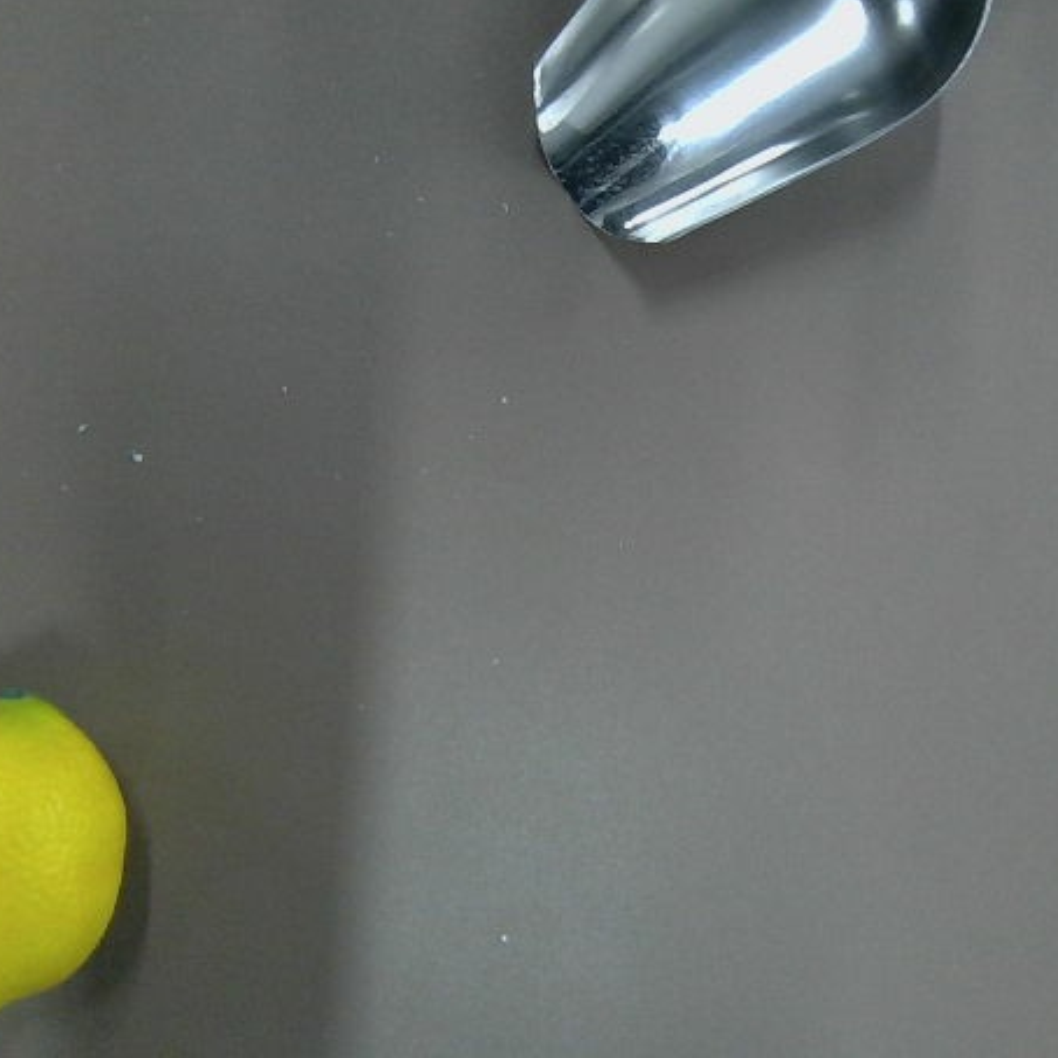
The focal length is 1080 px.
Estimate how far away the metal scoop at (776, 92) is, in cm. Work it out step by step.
Physical size ~ 12.5 cm
Edges: (534, 92), (940, 92)
Apparent size = 940 - 534 = 406 px
Depth = focal length * physical size / apparent size = 1080 * 12.5 / 406 = 33.3 cm
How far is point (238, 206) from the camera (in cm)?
34.5
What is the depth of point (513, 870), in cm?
36.3
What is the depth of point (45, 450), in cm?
34.4
